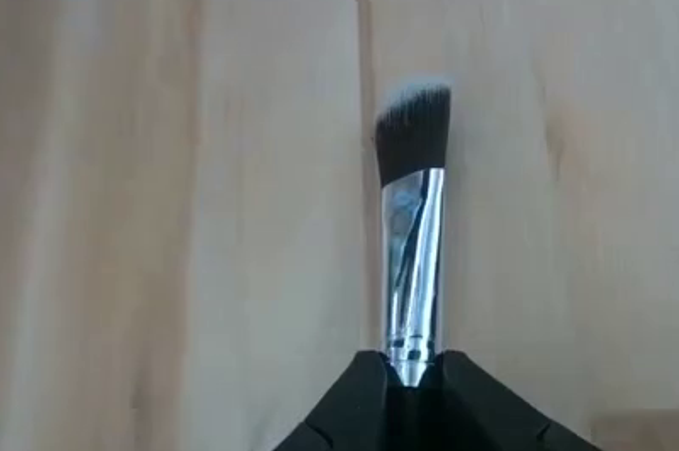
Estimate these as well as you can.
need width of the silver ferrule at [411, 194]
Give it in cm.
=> 1.1 cm
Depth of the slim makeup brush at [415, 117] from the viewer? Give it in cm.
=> 11.9 cm
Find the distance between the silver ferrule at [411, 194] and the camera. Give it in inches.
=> 4.4 in
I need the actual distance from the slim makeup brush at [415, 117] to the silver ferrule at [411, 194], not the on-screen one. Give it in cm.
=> 1.9 cm
